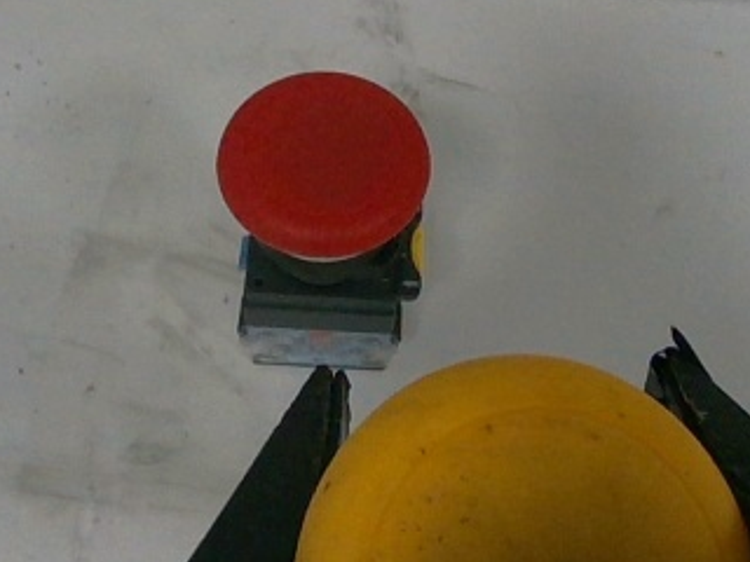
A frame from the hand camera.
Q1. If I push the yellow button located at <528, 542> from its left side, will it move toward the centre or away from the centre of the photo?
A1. away from the centre

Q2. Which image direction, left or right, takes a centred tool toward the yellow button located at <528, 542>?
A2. right

